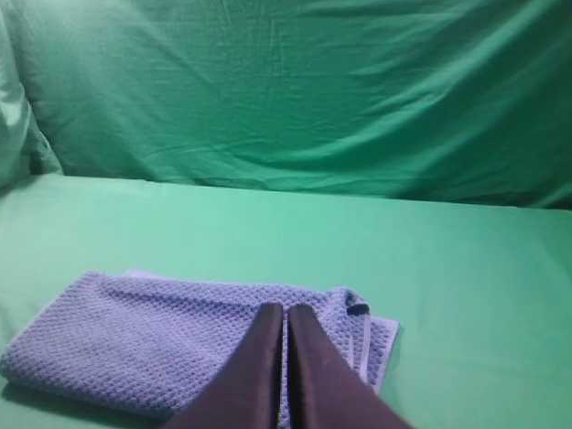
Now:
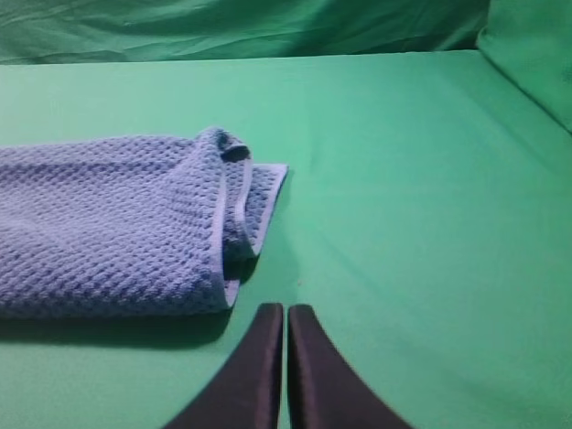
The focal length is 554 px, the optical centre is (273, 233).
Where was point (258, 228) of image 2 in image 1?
[375, 383]
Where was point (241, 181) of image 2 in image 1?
[362, 336]
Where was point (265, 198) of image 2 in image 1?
[381, 354]
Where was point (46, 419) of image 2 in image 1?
out of view
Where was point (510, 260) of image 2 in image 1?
out of view
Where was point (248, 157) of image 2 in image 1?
[367, 313]
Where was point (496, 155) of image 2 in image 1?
out of view
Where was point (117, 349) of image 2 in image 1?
out of view
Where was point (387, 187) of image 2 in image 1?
[477, 353]
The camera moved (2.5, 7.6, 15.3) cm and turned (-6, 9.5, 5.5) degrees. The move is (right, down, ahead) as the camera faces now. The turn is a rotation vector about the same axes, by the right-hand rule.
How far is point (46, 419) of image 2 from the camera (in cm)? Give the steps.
In image 1: out of view, so can't triangulate
Depth ≈ 26.7 cm
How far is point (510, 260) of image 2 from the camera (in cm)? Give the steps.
In image 1: out of view, so can't triangulate
Depth ≈ 34.7 cm
